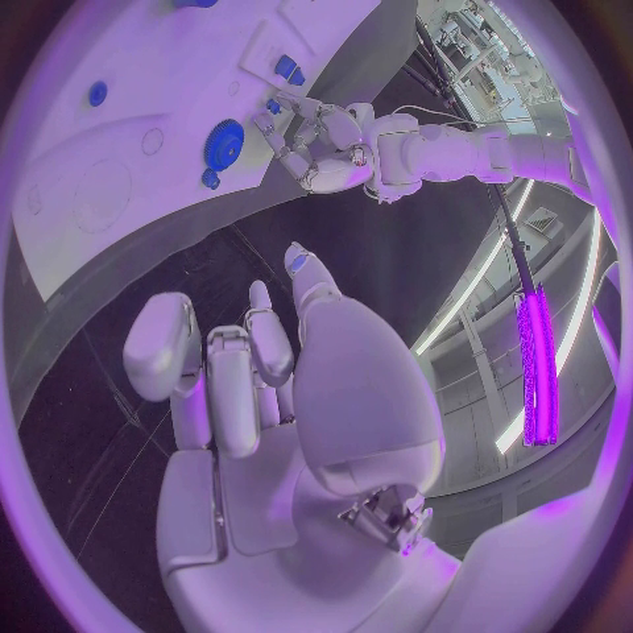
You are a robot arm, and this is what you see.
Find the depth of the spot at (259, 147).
25.1 centimeters
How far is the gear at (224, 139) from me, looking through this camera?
16.4 centimeters
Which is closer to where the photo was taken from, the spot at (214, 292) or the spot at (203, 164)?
the spot at (203, 164)
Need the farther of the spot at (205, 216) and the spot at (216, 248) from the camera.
the spot at (216, 248)
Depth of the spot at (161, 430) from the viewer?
48.0 centimeters
